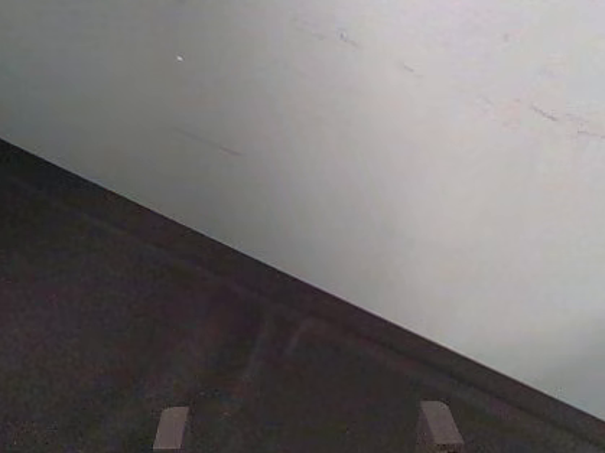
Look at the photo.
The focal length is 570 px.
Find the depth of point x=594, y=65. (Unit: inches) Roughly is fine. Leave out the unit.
23

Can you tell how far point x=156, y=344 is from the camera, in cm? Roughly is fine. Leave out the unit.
32

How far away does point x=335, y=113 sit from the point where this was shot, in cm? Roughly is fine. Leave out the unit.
67

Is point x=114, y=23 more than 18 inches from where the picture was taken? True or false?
true

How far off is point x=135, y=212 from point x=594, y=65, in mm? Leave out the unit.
472

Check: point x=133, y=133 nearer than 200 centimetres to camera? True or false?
true

